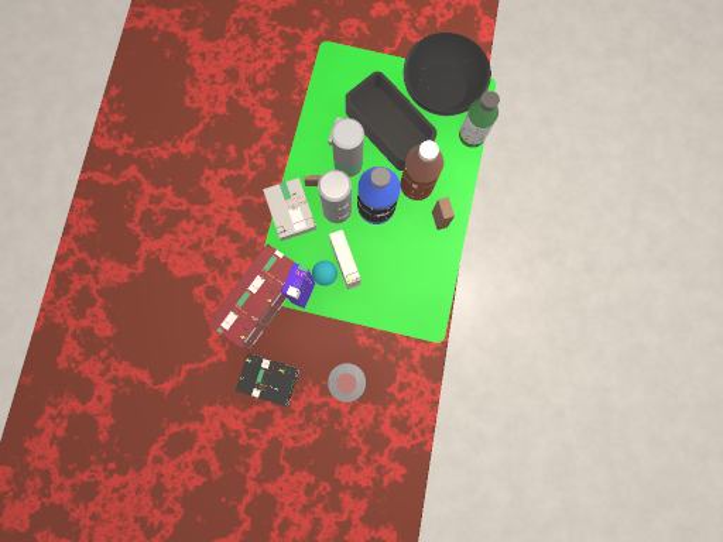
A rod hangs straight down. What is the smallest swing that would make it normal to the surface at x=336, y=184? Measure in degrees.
0
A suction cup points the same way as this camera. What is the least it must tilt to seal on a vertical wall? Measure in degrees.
79
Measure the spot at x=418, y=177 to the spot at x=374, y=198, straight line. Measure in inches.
3
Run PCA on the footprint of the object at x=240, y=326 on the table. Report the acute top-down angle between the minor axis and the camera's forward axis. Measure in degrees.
55
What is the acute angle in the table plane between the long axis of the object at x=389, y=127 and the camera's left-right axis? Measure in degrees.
49
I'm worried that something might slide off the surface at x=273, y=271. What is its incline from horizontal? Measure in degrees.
0
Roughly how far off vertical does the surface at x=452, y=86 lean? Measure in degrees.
90
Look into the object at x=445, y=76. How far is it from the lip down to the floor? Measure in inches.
2
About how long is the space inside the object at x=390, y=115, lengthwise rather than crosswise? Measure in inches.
6
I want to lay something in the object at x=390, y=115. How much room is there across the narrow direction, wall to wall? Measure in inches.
3
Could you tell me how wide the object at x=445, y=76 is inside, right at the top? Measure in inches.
6
